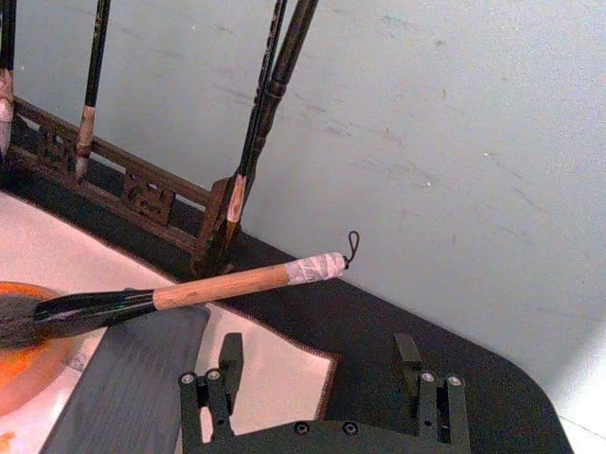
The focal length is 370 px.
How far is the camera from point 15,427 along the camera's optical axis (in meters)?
0.217

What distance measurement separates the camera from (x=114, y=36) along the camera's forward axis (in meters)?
0.455

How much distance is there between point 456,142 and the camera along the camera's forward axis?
39.1 cm

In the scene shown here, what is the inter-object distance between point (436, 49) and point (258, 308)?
1.020 ft

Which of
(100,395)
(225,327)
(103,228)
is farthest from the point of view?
(103,228)

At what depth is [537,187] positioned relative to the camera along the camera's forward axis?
0.384 meters

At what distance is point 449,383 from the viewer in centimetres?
13.3

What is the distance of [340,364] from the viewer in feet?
1.130

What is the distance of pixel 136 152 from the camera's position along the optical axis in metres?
0.505

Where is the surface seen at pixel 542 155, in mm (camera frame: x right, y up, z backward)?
(243, 72, -372)

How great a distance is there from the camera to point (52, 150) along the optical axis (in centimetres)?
33.4

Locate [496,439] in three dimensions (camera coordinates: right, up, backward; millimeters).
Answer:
(177, -192, -334)

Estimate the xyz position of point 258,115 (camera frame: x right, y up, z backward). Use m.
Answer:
(-0.029, 0.078, -0.260)

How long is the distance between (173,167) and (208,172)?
0.052 metres

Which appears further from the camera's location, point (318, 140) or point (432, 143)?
point (318, 140)

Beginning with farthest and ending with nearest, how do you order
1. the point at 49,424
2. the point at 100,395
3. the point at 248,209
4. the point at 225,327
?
the point at 248,209, the point at 225,327, the point at 49,424, the point at 100,395

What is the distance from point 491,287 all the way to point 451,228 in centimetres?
8.8

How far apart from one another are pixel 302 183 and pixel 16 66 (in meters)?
0.433

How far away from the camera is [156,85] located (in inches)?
18.19

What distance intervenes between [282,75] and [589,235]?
360 millimetres

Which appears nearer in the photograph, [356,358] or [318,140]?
[356,358]

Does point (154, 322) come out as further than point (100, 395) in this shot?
Yes

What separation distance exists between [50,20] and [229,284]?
0.478 metres
